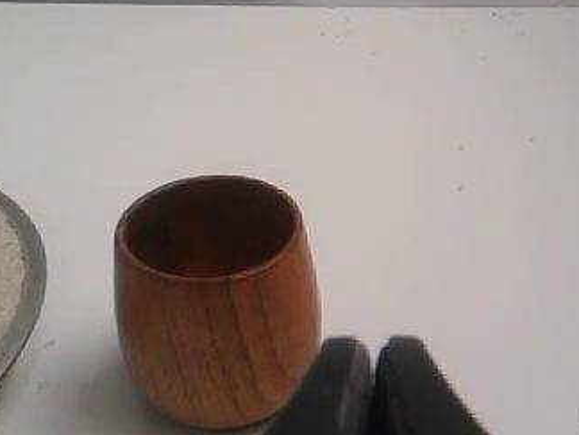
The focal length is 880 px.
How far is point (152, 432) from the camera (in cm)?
34.2
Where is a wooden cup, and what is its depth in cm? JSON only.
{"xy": [215, 285], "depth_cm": 30.0}
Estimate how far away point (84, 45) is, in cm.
64.4
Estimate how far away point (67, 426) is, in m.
0.344
